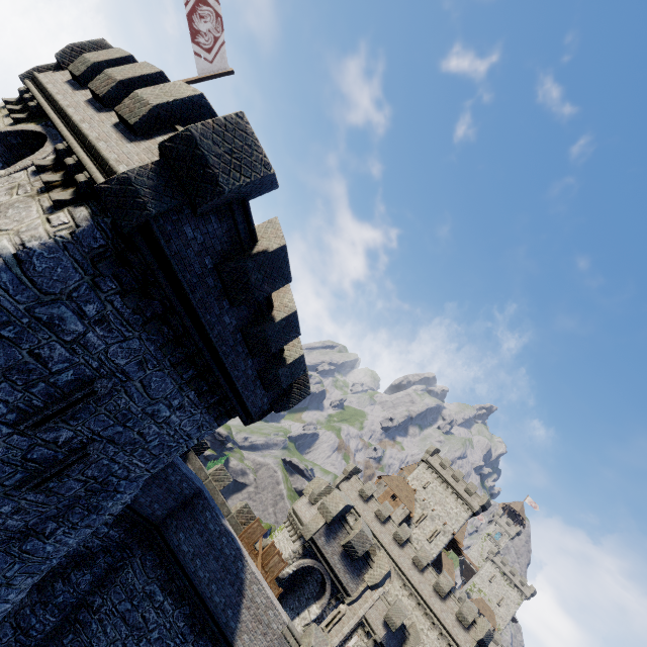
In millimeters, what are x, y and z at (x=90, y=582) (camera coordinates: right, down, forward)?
(-10974, 12211, 15234)

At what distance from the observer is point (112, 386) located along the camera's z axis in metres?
8.73

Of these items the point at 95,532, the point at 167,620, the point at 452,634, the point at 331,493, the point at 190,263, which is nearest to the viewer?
the point at 190,263

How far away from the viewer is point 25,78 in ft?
36.0

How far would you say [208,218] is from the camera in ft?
23.2

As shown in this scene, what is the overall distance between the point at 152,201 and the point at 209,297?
2807mm

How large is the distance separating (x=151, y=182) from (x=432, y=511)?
5837 cm

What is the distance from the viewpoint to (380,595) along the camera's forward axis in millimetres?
32000

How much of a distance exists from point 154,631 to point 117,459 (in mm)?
11938

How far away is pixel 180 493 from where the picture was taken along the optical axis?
16562 mm

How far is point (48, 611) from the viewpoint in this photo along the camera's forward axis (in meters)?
14.1

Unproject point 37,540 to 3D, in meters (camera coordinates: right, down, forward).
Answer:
(-8.99, 6.83, 10.19)

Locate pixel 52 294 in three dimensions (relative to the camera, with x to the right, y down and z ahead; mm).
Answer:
(-5415, -575, 6453)

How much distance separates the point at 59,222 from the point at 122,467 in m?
8.64

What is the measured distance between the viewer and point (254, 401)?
13031mm

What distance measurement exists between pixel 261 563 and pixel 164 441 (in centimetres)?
1407

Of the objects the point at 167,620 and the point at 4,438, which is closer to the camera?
the point at 4,438

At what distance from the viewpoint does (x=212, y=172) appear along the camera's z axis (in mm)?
6289

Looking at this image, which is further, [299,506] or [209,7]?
[299,506]

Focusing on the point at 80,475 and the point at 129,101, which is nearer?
the point at 129,101

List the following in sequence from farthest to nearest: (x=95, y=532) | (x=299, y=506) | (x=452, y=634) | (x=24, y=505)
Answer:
1. (x=452, y=634)
2. (x=299, y=506)
3. (x=95, y=532)
4. (x=24, y=505)

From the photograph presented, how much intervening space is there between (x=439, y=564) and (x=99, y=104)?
70169mm

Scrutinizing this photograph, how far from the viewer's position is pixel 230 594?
657 inches
